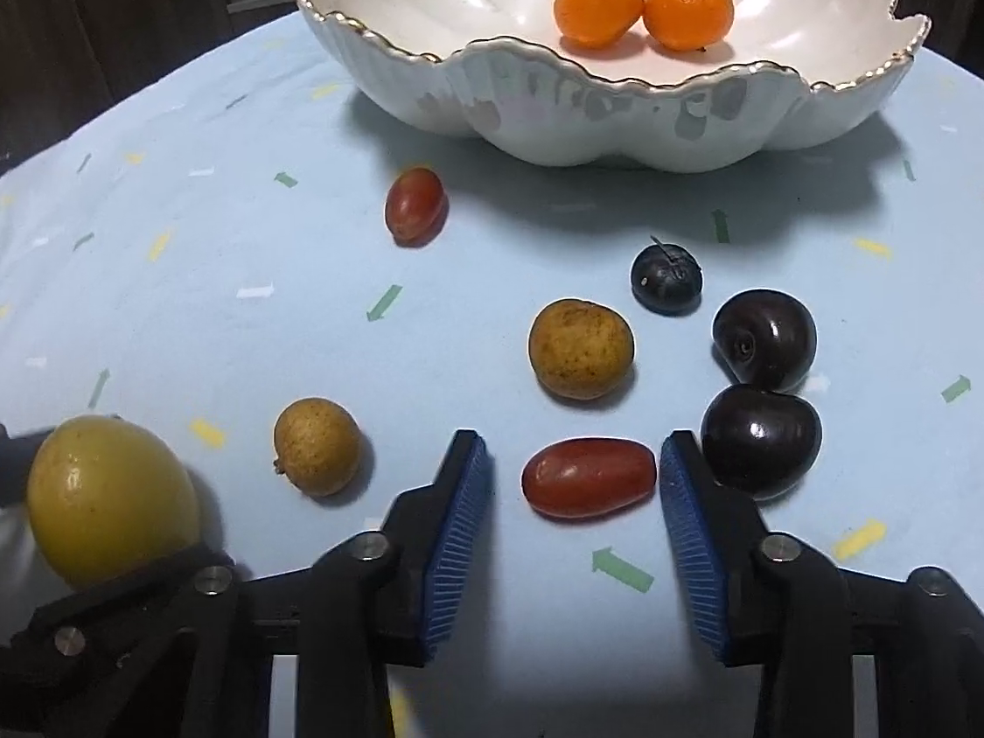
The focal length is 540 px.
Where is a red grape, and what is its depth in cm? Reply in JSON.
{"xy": [415, 205], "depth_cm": 16.9}
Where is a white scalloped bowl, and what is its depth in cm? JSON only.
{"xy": [566, 117], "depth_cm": 14.2}
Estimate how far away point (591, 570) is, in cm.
10.9
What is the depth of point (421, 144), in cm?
21.0
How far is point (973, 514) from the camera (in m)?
0.11
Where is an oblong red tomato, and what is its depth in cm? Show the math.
Pixel: (589, 478)
Opposite edges: (521, 483), (655, 475)
Span in the image = √((655 - 521)² + (483 - 475)²) = 134 px
Physical span ≈ 3.0 cm
Distance from the camera = focal length · physical span / span in the image = 540 · 3.0 / 134 = 12.1 cm
